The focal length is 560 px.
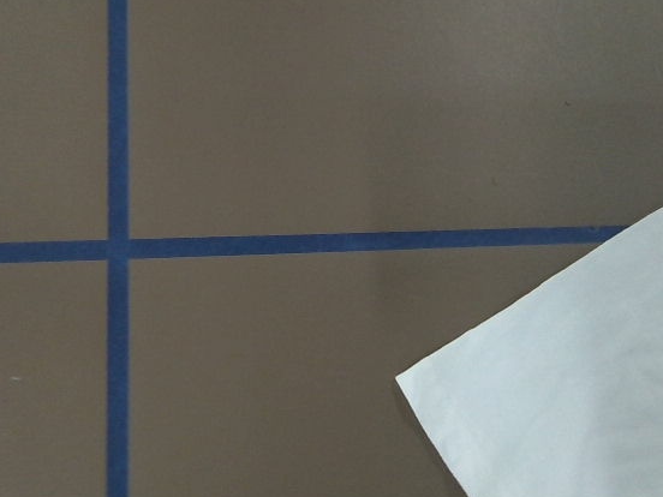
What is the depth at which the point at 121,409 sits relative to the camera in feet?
0.867

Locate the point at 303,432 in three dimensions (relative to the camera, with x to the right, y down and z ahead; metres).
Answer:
(-0.014, 0.093, 0.279)

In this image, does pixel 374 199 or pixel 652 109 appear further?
pixel 652 109

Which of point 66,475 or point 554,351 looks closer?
point 66,475

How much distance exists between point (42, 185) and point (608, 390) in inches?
12.59

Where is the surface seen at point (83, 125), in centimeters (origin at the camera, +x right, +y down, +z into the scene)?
(-12.4, -6.2, 28.1)

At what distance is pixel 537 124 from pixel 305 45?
0.142 metres

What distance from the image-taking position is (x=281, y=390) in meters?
0.280

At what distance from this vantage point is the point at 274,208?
11.56 inches

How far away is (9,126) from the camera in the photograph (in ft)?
0.900

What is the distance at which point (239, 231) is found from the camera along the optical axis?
28.8 centimetres

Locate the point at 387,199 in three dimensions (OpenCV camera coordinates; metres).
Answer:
(0.030, -0.027, 0.306)

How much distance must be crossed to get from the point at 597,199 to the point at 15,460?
337mm

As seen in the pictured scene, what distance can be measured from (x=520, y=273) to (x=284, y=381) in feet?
0.476

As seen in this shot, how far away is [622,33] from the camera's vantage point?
1.160 ft

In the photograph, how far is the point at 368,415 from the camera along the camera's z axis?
28.6 centimetres

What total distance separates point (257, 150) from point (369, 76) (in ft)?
0.253

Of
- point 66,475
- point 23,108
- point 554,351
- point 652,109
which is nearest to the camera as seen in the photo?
point 66,475

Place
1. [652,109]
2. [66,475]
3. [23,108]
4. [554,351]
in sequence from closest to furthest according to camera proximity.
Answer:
[66,475], [23,108], [554,351], [652,109]

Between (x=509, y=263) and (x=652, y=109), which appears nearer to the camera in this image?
(x=509, y=263)

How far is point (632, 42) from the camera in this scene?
35.4 centimetres

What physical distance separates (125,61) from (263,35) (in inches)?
2.91

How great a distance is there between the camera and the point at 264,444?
274mm
